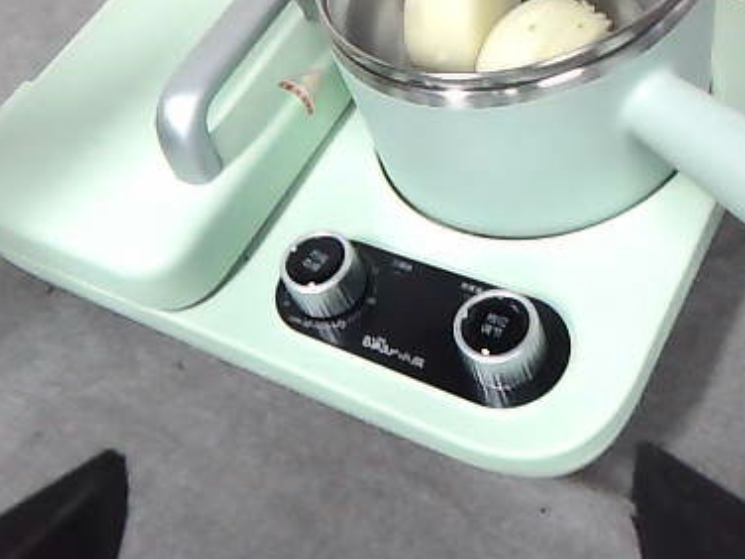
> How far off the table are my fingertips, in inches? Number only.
9.7
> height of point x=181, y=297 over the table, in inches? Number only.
2.5
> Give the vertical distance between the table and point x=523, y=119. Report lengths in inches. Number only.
4.9
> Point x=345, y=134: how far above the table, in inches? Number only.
2.2
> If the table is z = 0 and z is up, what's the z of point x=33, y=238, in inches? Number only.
3.2
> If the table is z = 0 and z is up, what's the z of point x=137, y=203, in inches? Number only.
3.5
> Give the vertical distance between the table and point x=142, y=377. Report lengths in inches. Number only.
0.0
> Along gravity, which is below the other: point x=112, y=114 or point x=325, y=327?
point x=325, y=327
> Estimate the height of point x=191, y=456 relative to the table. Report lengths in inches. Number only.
0.0
